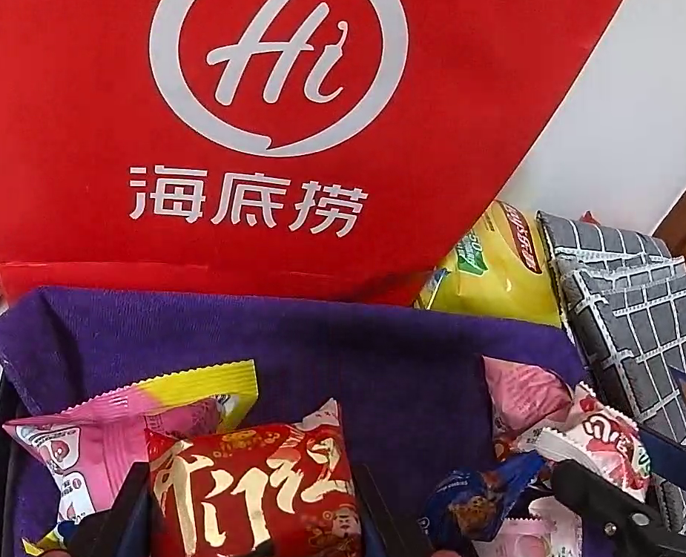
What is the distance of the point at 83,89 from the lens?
12.2 cm

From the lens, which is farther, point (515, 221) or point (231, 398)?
point (515, 221)

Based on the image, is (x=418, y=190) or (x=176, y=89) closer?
(x=176, y=89)

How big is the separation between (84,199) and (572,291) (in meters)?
0.30

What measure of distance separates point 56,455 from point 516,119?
0.688 ft

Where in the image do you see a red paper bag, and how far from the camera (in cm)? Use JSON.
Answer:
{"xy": [257, 88], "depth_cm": 14.2}

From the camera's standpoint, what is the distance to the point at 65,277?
6.99 inches

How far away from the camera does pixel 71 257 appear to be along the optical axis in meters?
0.17

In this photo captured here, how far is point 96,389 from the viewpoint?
18.2 centimetres

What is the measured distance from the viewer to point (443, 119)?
16.7 cm

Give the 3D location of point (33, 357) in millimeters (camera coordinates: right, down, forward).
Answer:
(-128, 29, 156)

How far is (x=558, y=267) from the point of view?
0.32 m

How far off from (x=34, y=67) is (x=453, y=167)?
16.1 centimetres

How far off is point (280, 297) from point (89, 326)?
3.62 inches

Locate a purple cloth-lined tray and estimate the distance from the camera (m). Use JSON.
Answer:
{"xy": [331, 348], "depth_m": 0.237}

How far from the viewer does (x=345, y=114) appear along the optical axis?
0.16 m

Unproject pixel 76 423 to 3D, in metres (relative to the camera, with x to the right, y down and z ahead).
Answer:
(-0.087, 0.046, 0.126)

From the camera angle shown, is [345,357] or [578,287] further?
[578,287]

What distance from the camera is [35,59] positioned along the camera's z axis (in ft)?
0.35
